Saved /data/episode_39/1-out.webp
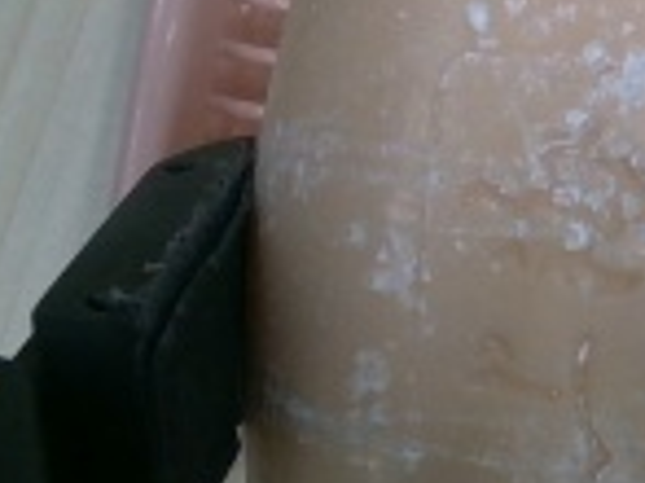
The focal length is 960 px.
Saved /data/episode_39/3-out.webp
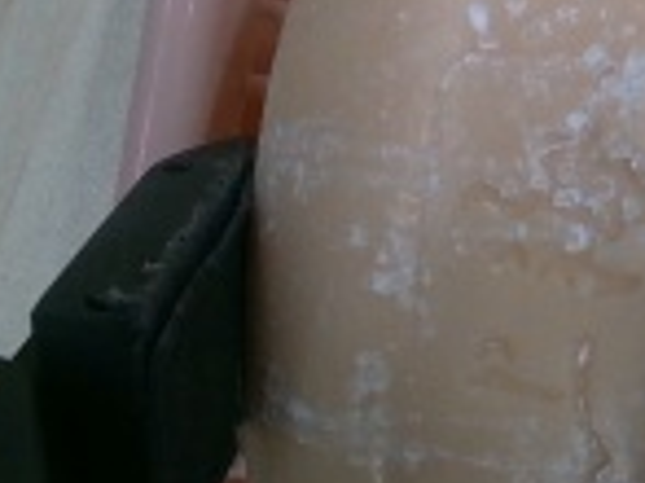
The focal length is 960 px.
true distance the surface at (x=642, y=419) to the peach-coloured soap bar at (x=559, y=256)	1.5 cm
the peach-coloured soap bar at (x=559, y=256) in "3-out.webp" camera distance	7.3 cm
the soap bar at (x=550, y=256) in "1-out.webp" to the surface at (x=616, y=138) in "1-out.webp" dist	1.1 cm
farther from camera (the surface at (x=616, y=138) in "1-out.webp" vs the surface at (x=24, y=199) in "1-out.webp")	The surface at (x=24, y=199) in "1-out.webp"
